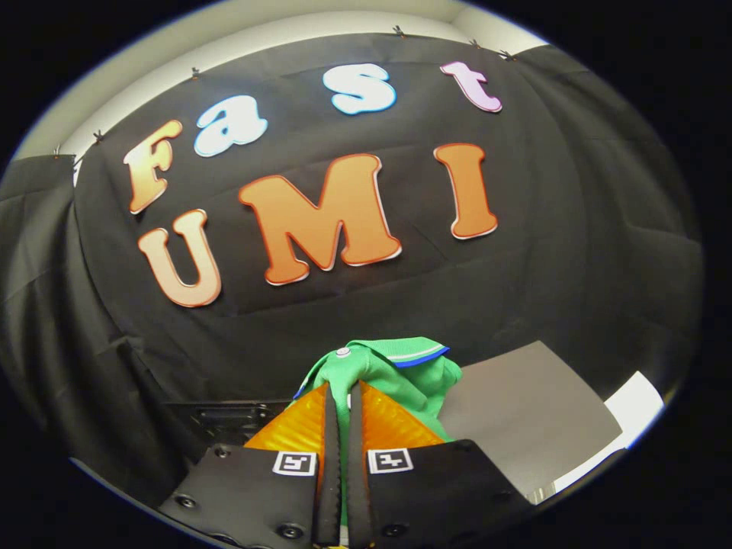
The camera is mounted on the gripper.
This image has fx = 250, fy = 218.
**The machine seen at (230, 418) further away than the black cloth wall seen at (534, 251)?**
no

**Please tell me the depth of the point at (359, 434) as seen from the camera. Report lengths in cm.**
8.2 cm

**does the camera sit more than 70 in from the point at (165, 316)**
no

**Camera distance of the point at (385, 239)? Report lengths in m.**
0.680 m

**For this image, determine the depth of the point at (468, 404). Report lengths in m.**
0.535 m

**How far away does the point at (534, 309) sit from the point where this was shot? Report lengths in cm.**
79.0 cm

